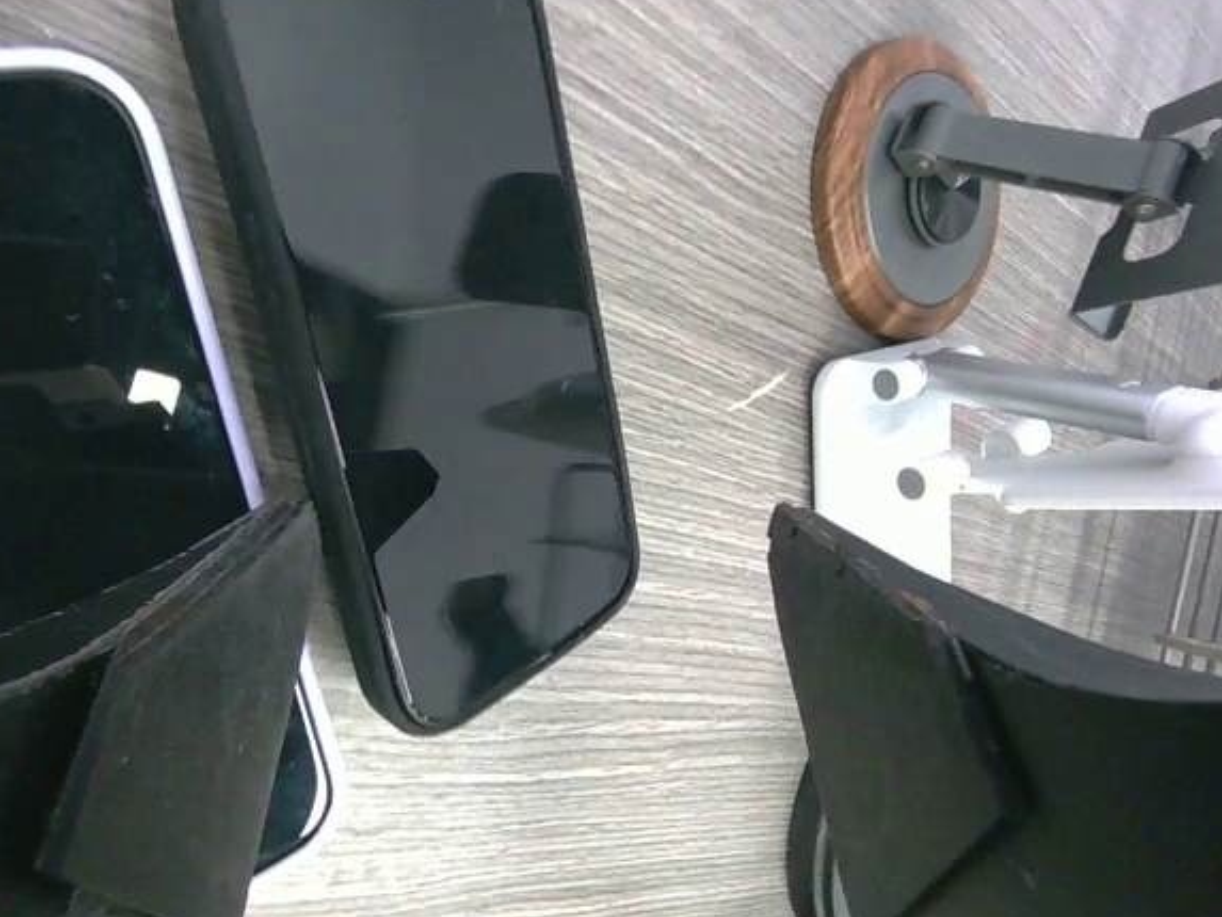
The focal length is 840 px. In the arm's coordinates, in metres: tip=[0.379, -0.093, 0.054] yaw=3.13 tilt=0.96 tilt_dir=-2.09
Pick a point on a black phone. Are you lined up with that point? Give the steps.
Black phone: pixel (410, 310)
Where the gripper would land if it went straight down: (476, 502)
Offset right in the picture ≈ -0.013 m
Offset up in the picture ≈ 0.038 m
Picture right, in the arm's axes = (cos(yaw), sin(yaw)) = (cos(3.13), sin(3.13)) = (-1.000, 0.012)
Picture up, in the arm's axes = (-sin(yaw), cos(yaw)) = (-0.012, -1.000)
Move = offset right · picture right + offset up · picture up = -0.013 · (-1.000, 0.012) + 0.038 · (-0.012, -1.000) = (0.013, -0.038) m
Target = tip + move = (0.379, -0.093) + (0.013, -0.038) = (0.392, -0.131) m
Distance to move = √(0.013² + (-0.038)²) = 0.040 m
Lined up (within 0.02 m)? 0.040 ≥ 0.02, so no
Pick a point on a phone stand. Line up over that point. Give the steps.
Phone stand: pixel (871, 408)
Where the gripper would land if it went straight down: (476, 502)
Offset right in the picture ≈ 0.133 m
Offset up in the picture ≈ 0.014 m
Picture right, in the arm's axes = (cos(yaw), sin(yaw)) = (cos(3.13), sin(3.13)) = (-1.000, 0.012)
Picture up, in the arm's axes = (-sin(yaw), cos(yaw)) = (-0.012, -1.000)
Move = offset right · picture right + offset up · picture up = 0.133 · (-1.000, 0.012) + 0.014 · (-0.012, -1.000) = (-0.133, -0.012) m
Target = tip + move = (0.379, -0.093) + (-0.133, -0.012) = (0.246, -0.105) m
Distance to move = √((-0.133)² + (-0.012)²) = 0.134 m
Lined up already (within 0.02 m)? 0.134 ≥ 0.02, so no
